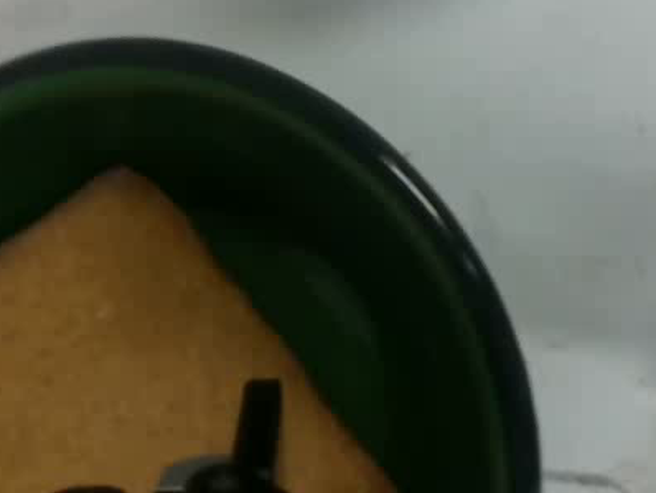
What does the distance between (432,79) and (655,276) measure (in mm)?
66

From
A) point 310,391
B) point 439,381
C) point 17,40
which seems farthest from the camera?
point 17,40

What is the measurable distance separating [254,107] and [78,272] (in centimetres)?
5.7

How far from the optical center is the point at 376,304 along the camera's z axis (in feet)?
0.731

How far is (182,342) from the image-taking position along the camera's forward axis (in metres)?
0.213

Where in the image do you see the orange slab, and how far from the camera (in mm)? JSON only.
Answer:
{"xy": [53, 396], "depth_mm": 208}

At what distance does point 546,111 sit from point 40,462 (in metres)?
0.131

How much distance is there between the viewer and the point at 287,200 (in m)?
0.213

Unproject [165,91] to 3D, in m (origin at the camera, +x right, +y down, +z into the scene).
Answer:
(-0.030, -0.029, 0.186)

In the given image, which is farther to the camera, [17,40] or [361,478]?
[17,40]

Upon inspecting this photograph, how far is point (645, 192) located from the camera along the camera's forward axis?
0.217m

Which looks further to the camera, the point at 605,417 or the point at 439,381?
the point at 605,417

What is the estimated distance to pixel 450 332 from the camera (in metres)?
0.179

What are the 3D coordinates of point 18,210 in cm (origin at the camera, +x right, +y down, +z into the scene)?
(-6.5, -0.8, 21.2)

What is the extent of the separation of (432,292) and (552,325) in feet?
0.189

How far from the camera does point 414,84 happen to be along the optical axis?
228 millimetres

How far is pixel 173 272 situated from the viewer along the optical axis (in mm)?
215

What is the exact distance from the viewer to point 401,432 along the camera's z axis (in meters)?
0.225
